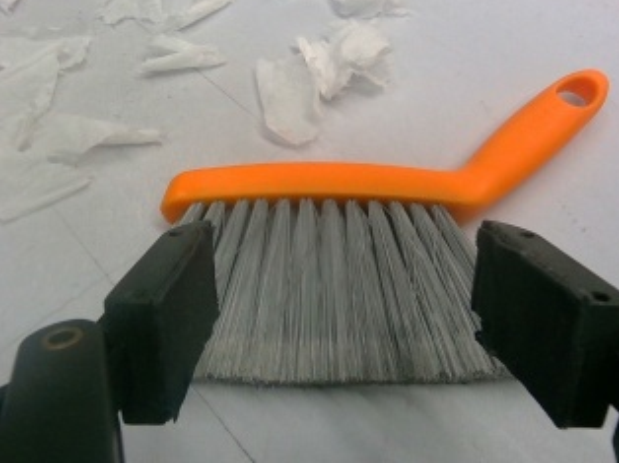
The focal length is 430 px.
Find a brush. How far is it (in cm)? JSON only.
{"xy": [345, 253], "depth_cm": 14.6}
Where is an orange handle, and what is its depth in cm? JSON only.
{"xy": [552, 117], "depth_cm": 18.0}
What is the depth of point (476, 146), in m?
0.190
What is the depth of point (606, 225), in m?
0.171
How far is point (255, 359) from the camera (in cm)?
13.0
